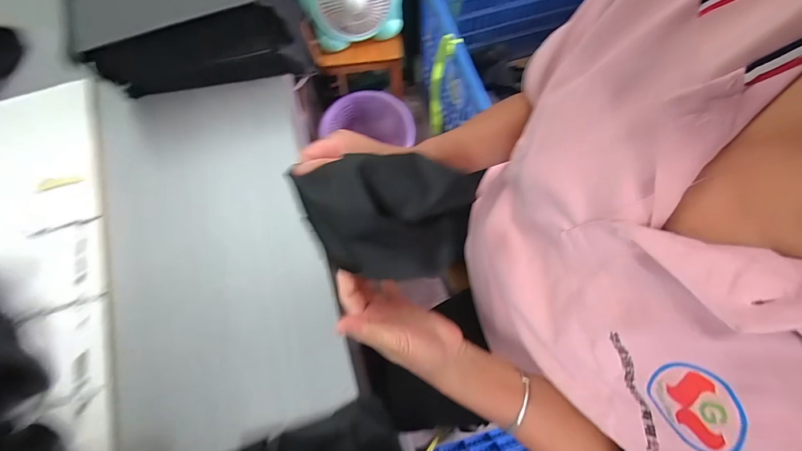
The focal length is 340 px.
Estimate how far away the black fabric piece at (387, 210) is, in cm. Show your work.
Opposite edges: (289, 174), (484, 173)
True size: about 16.3 cm
Apparent size = sqrt((484 - 289)^2 + (174 - 173)^2) = 195 px
Depth = focal length * true size / apparent size = 340 * 16.3 / 195 = 28.4 cm
